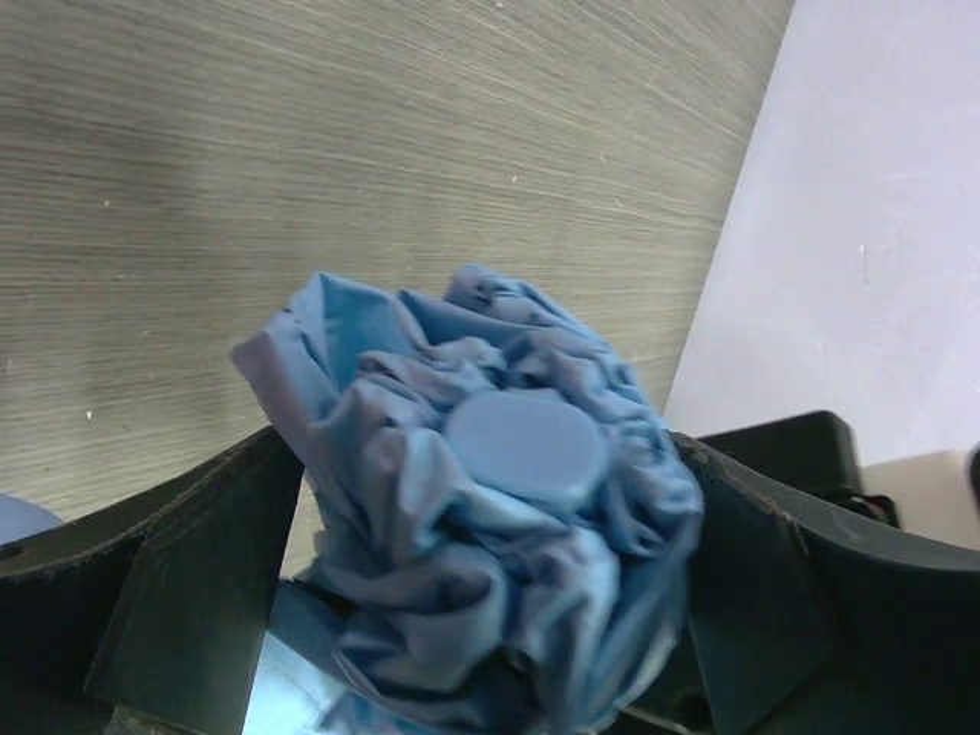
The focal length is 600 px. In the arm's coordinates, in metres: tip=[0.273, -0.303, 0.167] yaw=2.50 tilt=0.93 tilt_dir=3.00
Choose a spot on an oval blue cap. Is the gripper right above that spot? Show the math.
Oval blue cap: at (532, 447)
Where the gripper would land: (187, 300)
Error right in the picture ≈ -0.027 m, ignoring height (the point only appears right of the landing spot because of the viewpoint)
Error up in the picture ≈ 0.030 m, ignoring height (the point only appears below the landing spot because of the viewpoint)
Picture right, in the arm's axes = (cos(yaw), sin(yaw)) = (cos(2.50), sin(2.50)) = (-0.801, 0.598)
Picture up, in the arm's axes = (-sin(yaw), cos(yaw)) = (-0.598, -0.801)
Move = error right × picture right + error up × picture up = -0.027 × (-0.801, 0.598) + 0.030 × (-0.598, -0.801) = (0.004, -0.040) m
New position = tip + move = (0.273, -0.303) + (0.004, -0.040) = (0.277, -0.343) m
Distance to move = √(0.004² + (-0.040)²) = 0.040 m
Lined up (within 0.02 m)? 0.040 ≥ 0.02, so no
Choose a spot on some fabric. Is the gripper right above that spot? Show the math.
Fabric: at (492, 608)
Where the gripper would land: (187, 300)
Error right in the picture ≈ -0.045 m, ignoring height (the point only appears right of the landing spot because of the viewpoint)
Error up in the picture ≈ 0.013 m, ignoring height (the point only appears below the landing spot because of the viewpoint)
Picture right, in the arm's axes = (cos(yaw), sin(yaw)) = (cos(2.50), sin(2.50)) = (-0.801, 0.598)
Picture up, in the arm's axes = (-sin(yaw), cos(yaw)) = (-0.598, -0.801)
Move = error right × picture right + error up × picture up = -0.045 × (-0.801, 0.598) + 0.013 × (-0.598, -0.801) = (0.028, -0.037) m
New position = tip + move = (0.273, -0.303) + (0.028, -0.037) = (0.301, -0.340) m
Distance to move = √(0.028² + (-0.037)²) = 0.046 m
Lined up (within 0.02 m)? 0.046 ≥ 0.02, so no
